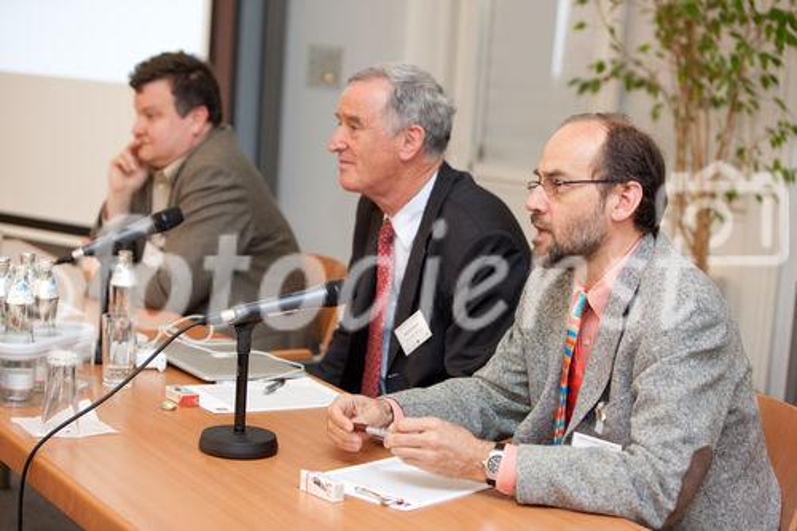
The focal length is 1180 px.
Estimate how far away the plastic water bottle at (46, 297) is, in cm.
246.1
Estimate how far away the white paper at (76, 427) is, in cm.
209.4
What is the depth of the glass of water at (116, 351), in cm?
250.6
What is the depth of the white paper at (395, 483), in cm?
189.0
